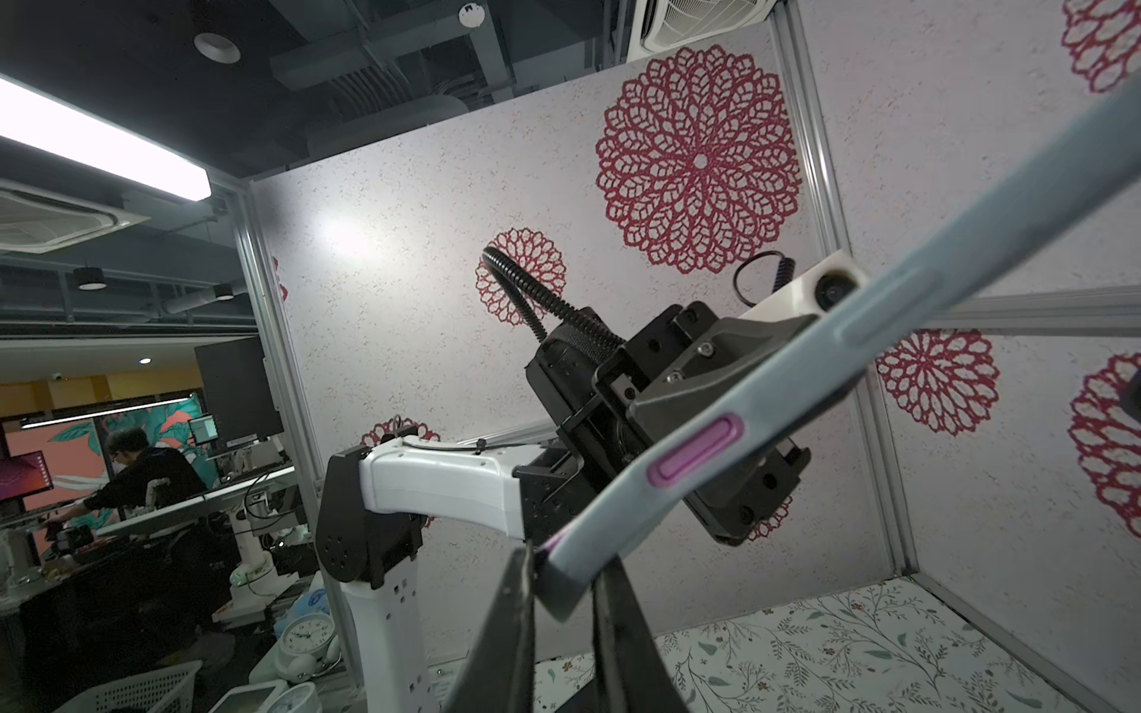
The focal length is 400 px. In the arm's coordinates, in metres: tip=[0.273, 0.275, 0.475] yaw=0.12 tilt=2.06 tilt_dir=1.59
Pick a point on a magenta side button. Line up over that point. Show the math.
Magenta side button: pixel (722, 432)
Going straight down, the gripper lands at: (563, 574)
Error right in the image ≈ 0.040 m
Error up in the image ≈ -0.013 m (measured parallel to the ground, though from here the point appears above the landing spot)
Image right, in the arm's axes = (cos(yaw), sin(yaw)) = (cos(0.12), sin(0.12)) = (0.993, 0.120)
Image up, in the arm's axes = (-sin(yaw), cos(yaw)) = (-0.120, 0.993)
Move = error right * image right + error up * image up = 0.040 * (0.993, 0.120) + (-0.013) * (-0.120, 0.993) = (0.041, -0.008) m
New position = tip + move = (0.273, 0.275) + (0.041, -0.008) = (0.314, 0.267) m
Length of the move = sqrt(0.041^2 + (-0.008)^2) = 0.042 m
Lined up to begin with (within 0.02 m)? 0.042 >= 0.02, so no
